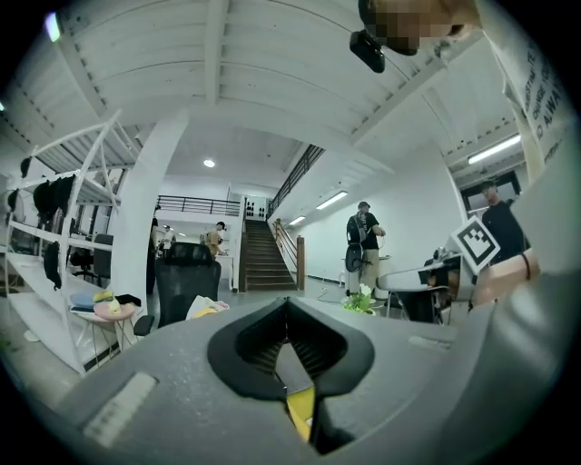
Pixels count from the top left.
[request] The point at column 262, row 142 — depth? [feet]
[reply] Around 16.8 ft.
[request] The point at column 280, row 275 — depth? [feet]
[reply] Around 11.7 ft.
[request] The point at column 314, row 141 — depth? [feet]
[reply] Around 5.7 ft.
[request] The point at column 378, row 196 — depth? [feet]
[reply] Around 8.8 ft.
[request] The point at column 386, row 180 — depth? [feet]
[reply] Around 8.2 ft.
[request] The point at column 229, row 298 — depth? [feet]
[reply] Around 7.4 ft.
